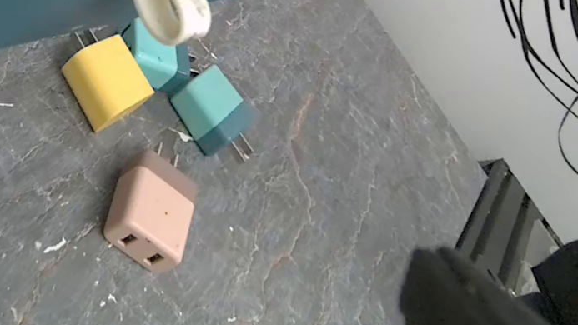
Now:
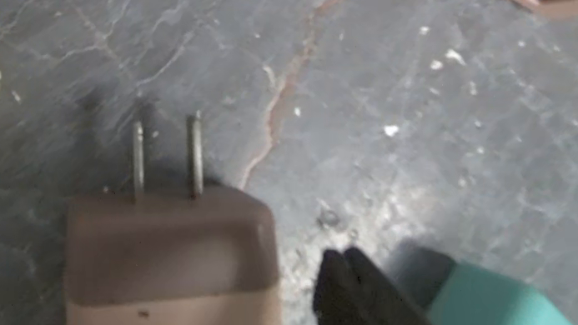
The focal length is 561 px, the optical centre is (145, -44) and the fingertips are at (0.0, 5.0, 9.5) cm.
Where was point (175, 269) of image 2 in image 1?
out of view
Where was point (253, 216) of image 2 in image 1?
out of view
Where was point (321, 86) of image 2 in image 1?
[42, 318]
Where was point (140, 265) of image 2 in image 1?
out of view
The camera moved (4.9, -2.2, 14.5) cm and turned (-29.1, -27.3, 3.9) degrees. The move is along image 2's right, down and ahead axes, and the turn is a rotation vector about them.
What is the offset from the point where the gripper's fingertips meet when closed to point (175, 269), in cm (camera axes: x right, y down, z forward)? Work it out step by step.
Match in image 1: out of view, so can't triangulate
Depth by eye ≈ 10.7 cm
Right of the camera ≈ 0.6 cm
Down from the camera ≈ 5.6 cm
Offset = (right, down, depth) - fingertips = (0.6, 5.6, 10.7) - (0.0, 5.0, 9.5) = (0.6, 0.6, 1.2) cm
Would closing now pinch that exact spot? maybe
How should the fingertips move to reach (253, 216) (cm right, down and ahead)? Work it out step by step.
Match in image 1: out of view, so can't triangulate
Depth by eye ≈ 11.2 cm
Right of the camera ≈ 2.2 cm
Down from the camera ≈ 4.9 cm
Offset = (right, down, depth) - fingertips = (2.2, 4.9, 11.2) - (0.0, 5.0, 9.5) = (2.2, -0.1, 1.7) cm
Would closing now pinch that exact spot? no
